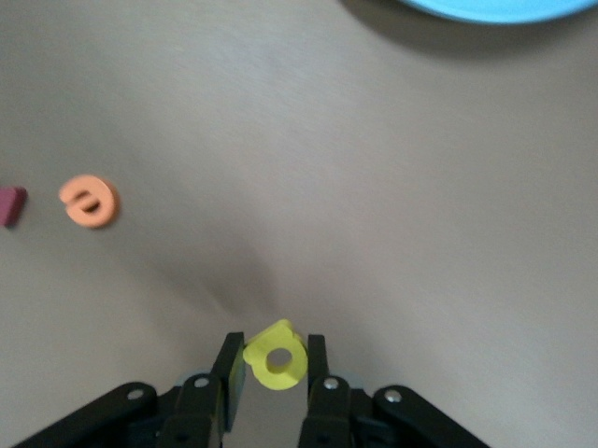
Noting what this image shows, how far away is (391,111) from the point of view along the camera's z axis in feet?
0.621

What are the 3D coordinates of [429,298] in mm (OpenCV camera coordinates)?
(70, 40, 198)

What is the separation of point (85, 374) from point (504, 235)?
0.241m

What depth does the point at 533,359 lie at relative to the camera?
20.2cm

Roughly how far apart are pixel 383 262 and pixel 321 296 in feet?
0.125

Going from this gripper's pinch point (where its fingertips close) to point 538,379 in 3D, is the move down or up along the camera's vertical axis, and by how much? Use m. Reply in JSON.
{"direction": "down", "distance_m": 0.028}

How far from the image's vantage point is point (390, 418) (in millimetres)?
102

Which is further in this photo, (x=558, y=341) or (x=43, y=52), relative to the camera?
(x=558, y=341)

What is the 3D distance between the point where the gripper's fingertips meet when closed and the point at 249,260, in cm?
5.3

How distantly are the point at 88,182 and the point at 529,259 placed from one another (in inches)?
9.32

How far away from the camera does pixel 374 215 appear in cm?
19.3

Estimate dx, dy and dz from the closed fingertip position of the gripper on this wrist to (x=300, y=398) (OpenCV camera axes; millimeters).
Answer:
(10, 36, 37)

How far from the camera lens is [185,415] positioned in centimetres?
9.7

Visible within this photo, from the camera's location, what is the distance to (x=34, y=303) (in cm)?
19.2

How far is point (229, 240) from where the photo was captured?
192mm

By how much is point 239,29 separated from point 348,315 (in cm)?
16.1

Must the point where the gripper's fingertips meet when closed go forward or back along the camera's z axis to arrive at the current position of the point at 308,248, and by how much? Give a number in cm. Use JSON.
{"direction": "forward", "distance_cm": 3.0}

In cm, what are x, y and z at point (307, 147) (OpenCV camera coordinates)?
(0.3, -4.1, 18.9)

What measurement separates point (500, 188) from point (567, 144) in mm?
43

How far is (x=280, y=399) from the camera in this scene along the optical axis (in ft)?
0.657

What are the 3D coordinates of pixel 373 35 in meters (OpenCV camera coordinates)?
(0.037, -0.099, 0.186)

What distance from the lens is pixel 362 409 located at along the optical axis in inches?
4.38

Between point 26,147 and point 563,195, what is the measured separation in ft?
0.940
